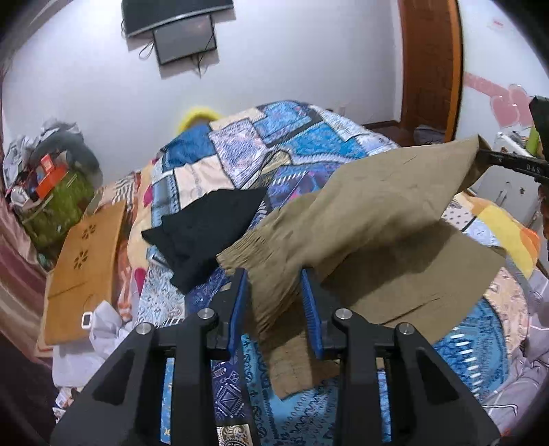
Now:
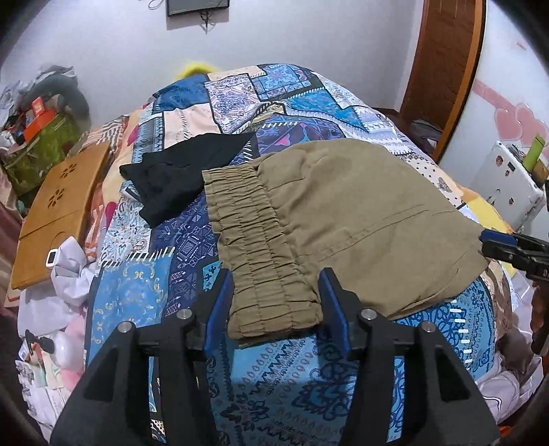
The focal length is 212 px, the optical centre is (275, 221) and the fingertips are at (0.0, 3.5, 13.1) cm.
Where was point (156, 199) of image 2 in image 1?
[184, 267]
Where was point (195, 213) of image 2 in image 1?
[223, 278]
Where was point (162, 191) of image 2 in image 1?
[189, 258]
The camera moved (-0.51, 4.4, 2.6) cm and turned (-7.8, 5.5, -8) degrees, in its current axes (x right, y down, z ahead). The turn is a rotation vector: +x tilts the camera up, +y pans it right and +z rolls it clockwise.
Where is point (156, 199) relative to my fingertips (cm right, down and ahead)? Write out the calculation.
In image 1: (184, 267)
Lens distortion: too large to triangulate
Depth by eye ≈ 29.5 cm
Right of the camera ≈ -18.9 cm
Down from the camera ≈ -3.4 cm
Offset = (right, down, depth) - fingertips = (-18.9, -3.4, 29.5) - (0.0, 3.5, 13.1) = (-18.9, -6.9, 16.4) cm
If I closed now, would that point be between the fingertips? no
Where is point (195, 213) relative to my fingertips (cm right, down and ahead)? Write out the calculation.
In image 1: (223, 278)
Lens distortion: too large to triangulate
Depth by eye ≈ 27.7 cm
Right of the camera ≈ -11.1 cm
Down from the camera ≈ -1.1 cm
Offset = (right, down, depth) - fingertips = (-11.1, -1.1, 27.7) - (0.0, 3.5, 13.1) = (-11.1, -4.6, 14.6) cm
If I closed now, would that point be between the fingertips? no
